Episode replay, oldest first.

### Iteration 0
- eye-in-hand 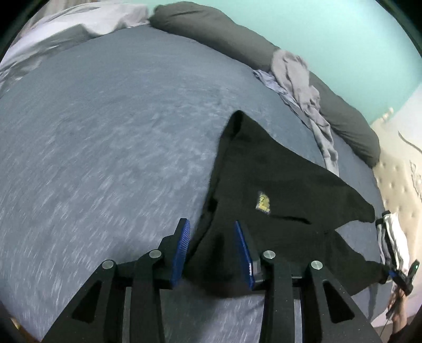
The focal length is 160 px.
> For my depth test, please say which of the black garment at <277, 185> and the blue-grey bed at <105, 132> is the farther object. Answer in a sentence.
Of the black garment at <277, 185> and the blue-grey bed at <105, 132>, the one sitting further away is the black garment.
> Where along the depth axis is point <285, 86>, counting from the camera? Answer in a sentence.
From where the picture was taken, point <285, 86> is about 61.9 cm away.
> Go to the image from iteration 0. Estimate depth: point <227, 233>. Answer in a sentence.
Relative to the camera, point <227, 233> sits at a depth of 19.9 cm.
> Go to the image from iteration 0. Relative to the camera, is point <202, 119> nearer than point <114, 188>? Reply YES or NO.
NO

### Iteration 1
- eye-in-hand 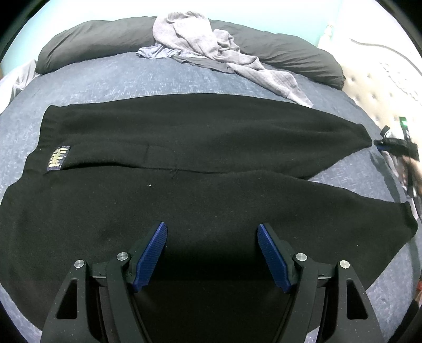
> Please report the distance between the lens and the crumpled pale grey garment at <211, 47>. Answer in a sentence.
Along the camera's viewing axis, the crumpled pale grey garment at <211, 47> is 45.1 cm out.
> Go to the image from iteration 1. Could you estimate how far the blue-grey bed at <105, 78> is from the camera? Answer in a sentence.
From the look of it, the blue-grey bed at <105, 78> is 29.3 cm from the camera.

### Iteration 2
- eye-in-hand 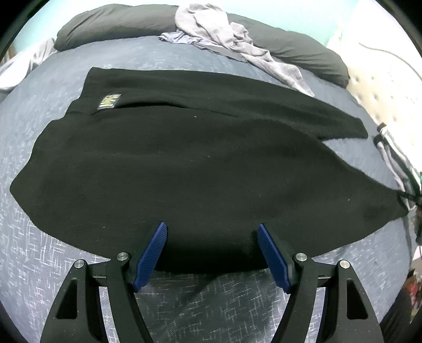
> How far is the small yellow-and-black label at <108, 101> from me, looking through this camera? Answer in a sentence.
From the lens, the small yellow-and-black label at <108, 101> is about 16.9 cm away.
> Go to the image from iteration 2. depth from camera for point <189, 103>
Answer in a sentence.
The camera sees point <189, 103> at a depth of 18.5 cm.
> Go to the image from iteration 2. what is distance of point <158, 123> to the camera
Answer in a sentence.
The z-distance from the camera to point <158, 123> is 16.8 cm.

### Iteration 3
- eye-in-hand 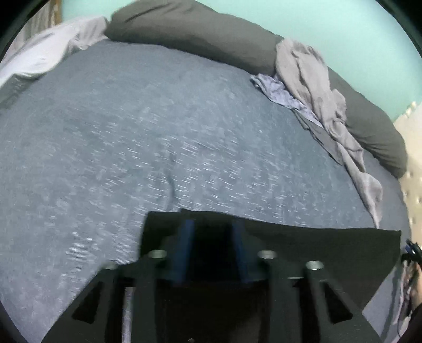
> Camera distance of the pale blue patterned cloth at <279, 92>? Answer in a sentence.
The image puts the pale blue patterned cloth at <279, 92> at a depth of 40.6 cm.
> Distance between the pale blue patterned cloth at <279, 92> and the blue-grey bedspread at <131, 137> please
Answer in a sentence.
Measured point to point, the pale blue patterned cloth at <279, 92> and the blue-grey bedspread at <131, 137> are 42.3 cm apart.
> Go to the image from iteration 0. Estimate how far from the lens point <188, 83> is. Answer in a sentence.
The distance between the lens and point <188, 83> is 36.9 cm.
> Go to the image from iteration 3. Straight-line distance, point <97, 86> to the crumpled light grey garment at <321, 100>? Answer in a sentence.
The real-world distance between point <97, 86> and the crumpled light grey garment at <321, 100> is approximately 63.9 cm.
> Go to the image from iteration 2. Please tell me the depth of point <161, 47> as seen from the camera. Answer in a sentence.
Point <161, 47> is at a depth of 39.3 cm.
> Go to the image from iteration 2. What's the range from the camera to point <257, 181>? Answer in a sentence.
The z-distance from the camera to point <257, 181> is 16.8 cm.
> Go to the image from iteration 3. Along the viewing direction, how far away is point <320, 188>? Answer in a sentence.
Point <320, 188> is at a depth of 27.9 cm.
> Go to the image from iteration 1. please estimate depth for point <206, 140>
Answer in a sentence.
The scene depth at point <206, 140> is 17.2 cm.
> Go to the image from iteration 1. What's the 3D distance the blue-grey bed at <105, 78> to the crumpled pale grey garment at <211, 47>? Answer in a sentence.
The segment joining the blue-grey bed at <105, 78> and the crumpled pale grey garment at <211, 47> has a length of 38.7 cm.
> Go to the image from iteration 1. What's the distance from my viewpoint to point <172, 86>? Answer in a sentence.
The image puts point <172, 86> at a depth of 29.1 cm.
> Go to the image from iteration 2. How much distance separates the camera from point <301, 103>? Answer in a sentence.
Looking through the camera, point <301, 103> is about 31.2 cm away.
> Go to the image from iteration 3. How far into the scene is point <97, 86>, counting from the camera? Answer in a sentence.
The range from the camera to point <97, 86> is 26.2 cm.
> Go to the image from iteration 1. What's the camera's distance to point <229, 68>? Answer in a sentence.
The estimated depth of point <229, 68> from the camera is 43.3 cm.
